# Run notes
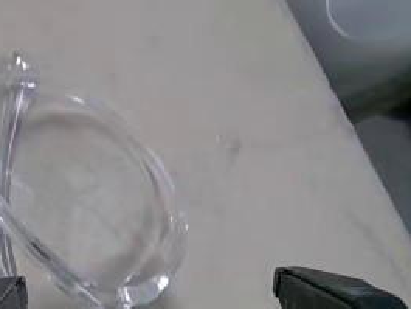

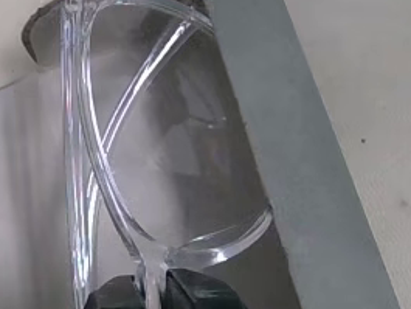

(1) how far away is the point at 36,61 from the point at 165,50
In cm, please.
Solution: 4.1 centimeters
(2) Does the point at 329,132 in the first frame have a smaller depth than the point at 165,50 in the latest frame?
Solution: no
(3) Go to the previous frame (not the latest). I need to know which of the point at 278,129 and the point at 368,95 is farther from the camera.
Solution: the point at 368,95
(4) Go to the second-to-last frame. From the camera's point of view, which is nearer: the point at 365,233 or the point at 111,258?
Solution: the point at 111,258
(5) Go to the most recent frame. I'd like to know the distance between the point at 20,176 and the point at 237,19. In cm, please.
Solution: 6.6 centimeters
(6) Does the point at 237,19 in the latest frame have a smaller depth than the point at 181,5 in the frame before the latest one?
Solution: yes
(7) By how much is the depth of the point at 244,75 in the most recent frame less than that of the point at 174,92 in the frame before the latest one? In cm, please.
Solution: 2.8 centimeters
